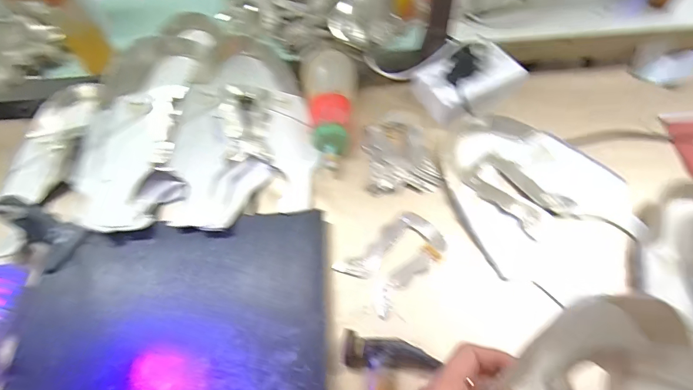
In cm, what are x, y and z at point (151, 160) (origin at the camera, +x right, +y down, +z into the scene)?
(-23.9, -4.2, 48.4)

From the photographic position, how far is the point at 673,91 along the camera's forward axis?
1.719 feet

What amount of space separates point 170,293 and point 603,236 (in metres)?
0.447

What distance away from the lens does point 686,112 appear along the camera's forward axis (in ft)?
1.648

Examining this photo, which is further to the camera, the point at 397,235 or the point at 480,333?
the point at 397,235

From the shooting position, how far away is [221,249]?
1.354 ft

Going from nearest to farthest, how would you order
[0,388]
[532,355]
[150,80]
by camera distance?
[532,355]
[0,388]
[150,80]

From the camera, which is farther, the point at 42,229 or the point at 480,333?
the point at 42,229

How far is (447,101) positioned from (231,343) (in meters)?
0.360

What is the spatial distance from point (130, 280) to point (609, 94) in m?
0.617

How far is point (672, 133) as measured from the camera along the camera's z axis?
1.601 feet

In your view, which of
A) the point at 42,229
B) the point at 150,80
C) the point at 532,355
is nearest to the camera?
the point at 532,355

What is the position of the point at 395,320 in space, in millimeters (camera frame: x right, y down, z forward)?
(48, 124, 393)

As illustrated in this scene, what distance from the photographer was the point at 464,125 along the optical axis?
49.0 cm

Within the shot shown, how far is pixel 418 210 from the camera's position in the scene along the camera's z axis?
0.450 meters

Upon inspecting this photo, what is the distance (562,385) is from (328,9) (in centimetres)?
48.0

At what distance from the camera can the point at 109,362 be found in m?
0.372

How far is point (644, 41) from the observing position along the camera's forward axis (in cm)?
54.2

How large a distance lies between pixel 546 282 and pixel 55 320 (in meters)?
0.492

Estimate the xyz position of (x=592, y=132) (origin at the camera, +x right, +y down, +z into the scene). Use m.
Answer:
(0.299, -0.076, 0.484)

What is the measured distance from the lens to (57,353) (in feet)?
1.255

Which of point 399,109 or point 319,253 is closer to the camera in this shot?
point 319,253

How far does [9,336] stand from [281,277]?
272 millimetres
